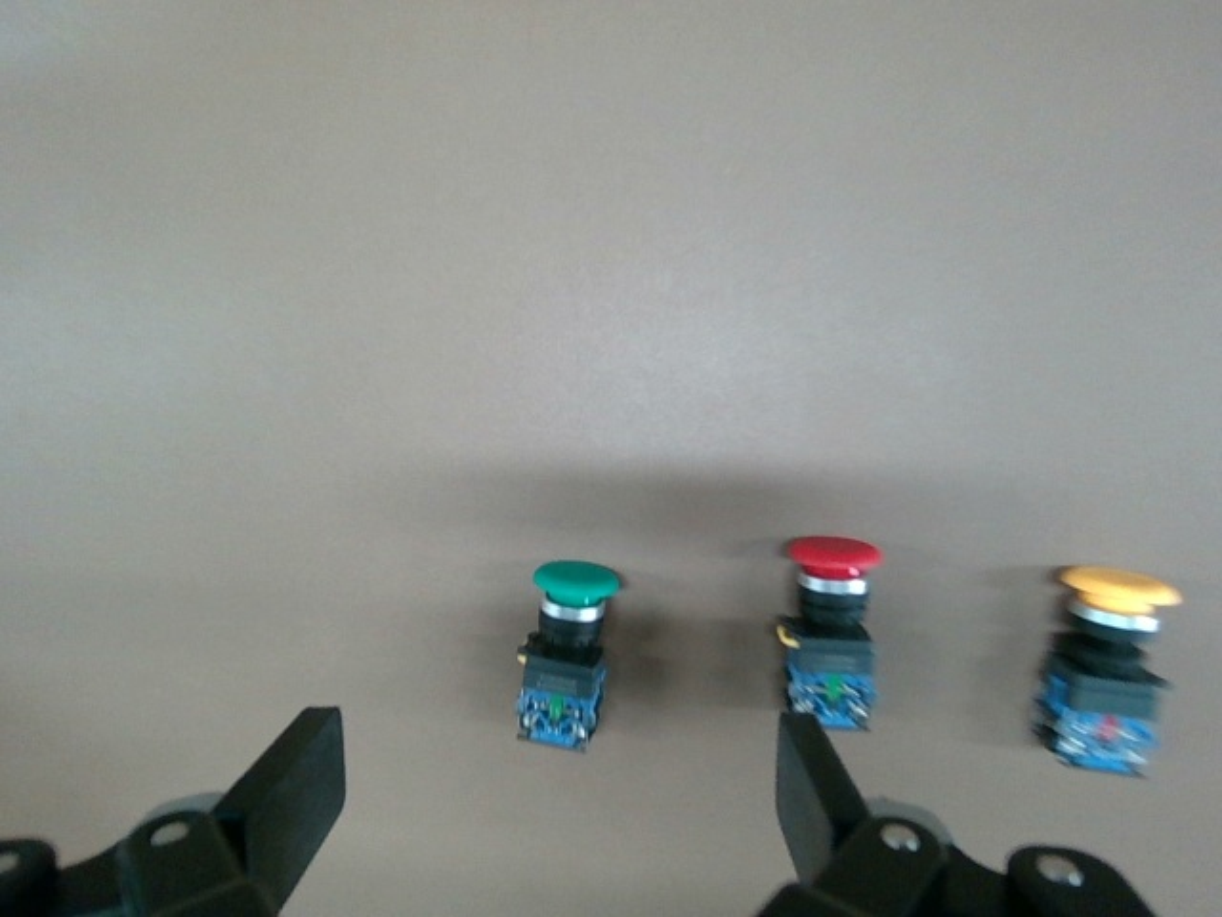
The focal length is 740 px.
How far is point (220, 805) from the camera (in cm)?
11.4
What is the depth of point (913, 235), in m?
0.323
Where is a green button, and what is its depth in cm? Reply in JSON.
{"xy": [569, 652], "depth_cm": 33.0}
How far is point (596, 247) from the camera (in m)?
0.340
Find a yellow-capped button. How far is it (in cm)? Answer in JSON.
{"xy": [1106, 667], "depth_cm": 30.1}
